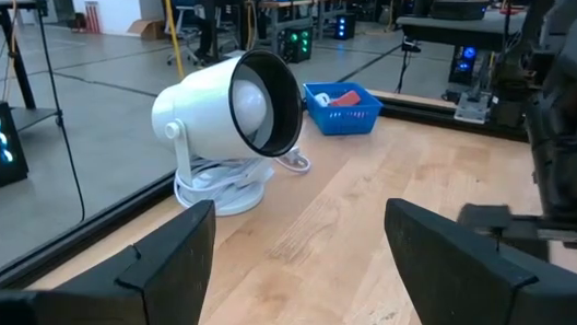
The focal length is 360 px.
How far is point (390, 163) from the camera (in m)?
0.532
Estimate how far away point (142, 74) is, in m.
4.238
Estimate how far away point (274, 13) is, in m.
4.620
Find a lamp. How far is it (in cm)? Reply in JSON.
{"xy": [225, 114], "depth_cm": 32.2}
